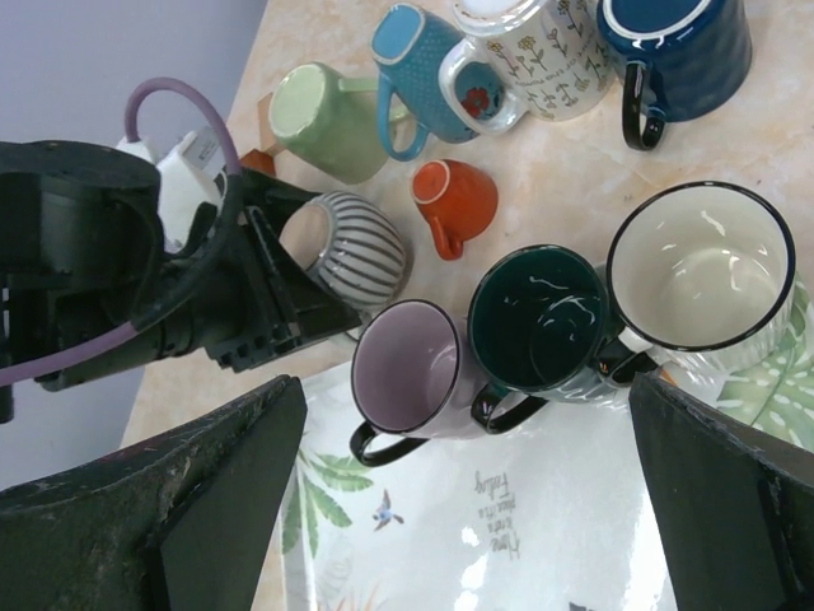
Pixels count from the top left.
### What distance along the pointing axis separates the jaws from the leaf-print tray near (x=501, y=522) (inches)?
2.2 inches.

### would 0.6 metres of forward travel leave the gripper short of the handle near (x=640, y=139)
No.

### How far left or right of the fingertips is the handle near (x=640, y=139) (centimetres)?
11.4 centimetres right.

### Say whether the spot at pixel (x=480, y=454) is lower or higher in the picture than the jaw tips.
Lower.

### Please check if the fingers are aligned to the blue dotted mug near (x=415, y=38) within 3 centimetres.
No.

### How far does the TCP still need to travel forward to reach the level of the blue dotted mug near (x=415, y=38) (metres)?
0.334 metres.

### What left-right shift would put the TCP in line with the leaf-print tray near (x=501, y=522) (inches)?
0.7 inches right.

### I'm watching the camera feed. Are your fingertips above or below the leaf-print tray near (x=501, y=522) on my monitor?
Above.

